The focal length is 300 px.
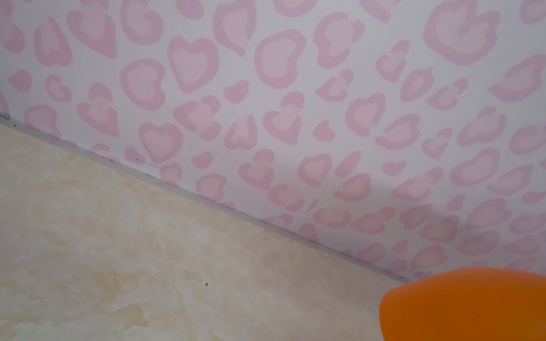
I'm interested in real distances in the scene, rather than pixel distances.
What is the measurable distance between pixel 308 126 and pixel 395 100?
12.6 centimetres

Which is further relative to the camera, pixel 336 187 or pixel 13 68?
pixel 336 187

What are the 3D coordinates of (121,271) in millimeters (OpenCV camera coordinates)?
(-190, 118, 336)

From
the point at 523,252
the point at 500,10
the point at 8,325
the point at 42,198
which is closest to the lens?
the point at 8,325

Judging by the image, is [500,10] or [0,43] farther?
[500,10]

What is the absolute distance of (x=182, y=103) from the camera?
455 millimetres

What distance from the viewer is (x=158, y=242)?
15.68 inches

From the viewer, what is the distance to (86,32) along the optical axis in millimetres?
380

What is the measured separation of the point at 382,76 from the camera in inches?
19.23

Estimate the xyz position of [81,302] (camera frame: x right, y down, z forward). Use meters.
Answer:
(-0.211, 0.136, 0.282)

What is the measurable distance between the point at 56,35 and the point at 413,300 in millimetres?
503

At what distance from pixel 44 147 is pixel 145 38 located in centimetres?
21.7

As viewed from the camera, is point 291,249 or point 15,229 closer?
point 15,229

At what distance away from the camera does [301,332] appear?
0.439 meters

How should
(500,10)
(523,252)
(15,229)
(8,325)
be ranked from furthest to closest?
1. (523,252)
2. (500,10)
3. (15,229)
4. (8,325)

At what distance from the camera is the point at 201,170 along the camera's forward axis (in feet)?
1.716

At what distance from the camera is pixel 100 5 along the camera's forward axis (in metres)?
0.368

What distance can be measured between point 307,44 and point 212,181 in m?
0.251

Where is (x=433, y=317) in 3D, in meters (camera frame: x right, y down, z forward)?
(0.118, 0.106, 0.252)

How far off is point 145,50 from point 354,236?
51.2cm

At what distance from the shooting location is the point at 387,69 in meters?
0.484

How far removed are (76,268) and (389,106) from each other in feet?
1.606

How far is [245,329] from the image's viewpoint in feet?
1.267
